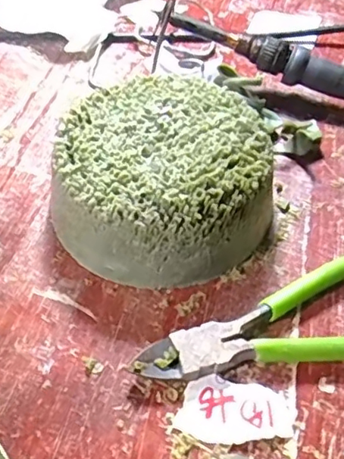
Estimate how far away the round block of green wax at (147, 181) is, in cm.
27.4
